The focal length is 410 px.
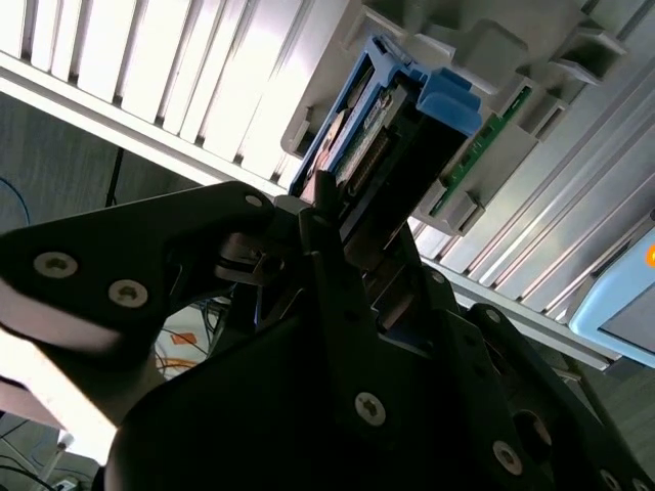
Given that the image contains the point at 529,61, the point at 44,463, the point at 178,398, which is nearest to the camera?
the point at 178,398

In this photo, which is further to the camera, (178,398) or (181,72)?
(181,72)

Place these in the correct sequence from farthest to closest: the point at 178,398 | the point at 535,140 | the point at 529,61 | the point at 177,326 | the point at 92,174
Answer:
the point at 177,326 > the point at 92,174 > the point at 535,140 > the point at 529,61 > the point at 178,398

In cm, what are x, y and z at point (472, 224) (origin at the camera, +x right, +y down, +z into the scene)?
(14.1, -1.8, 39.1)

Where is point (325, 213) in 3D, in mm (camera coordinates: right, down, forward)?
(0, -9, 124)

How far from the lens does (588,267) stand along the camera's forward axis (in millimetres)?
452

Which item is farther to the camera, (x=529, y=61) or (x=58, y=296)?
(x=529, y=61)

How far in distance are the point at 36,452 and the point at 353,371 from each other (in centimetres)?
263.7

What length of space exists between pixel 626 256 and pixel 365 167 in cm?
38.6

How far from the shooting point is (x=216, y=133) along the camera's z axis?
38.2 cm

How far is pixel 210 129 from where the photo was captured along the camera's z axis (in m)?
0.380

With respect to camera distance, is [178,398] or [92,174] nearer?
[178,398]

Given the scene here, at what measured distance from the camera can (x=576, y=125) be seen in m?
0.369

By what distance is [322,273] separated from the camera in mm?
94

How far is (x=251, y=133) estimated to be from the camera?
0.381 meters

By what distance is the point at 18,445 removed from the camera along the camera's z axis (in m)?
1.989

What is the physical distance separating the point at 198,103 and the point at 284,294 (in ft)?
1.026

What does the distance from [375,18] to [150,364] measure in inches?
11.51

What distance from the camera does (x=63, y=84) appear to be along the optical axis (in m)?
0.359

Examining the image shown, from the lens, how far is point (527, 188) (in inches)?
15.86

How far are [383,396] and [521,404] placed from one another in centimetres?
5.4

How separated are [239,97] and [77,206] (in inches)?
49.30

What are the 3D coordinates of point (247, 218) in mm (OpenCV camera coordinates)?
(-21, -6, 105)
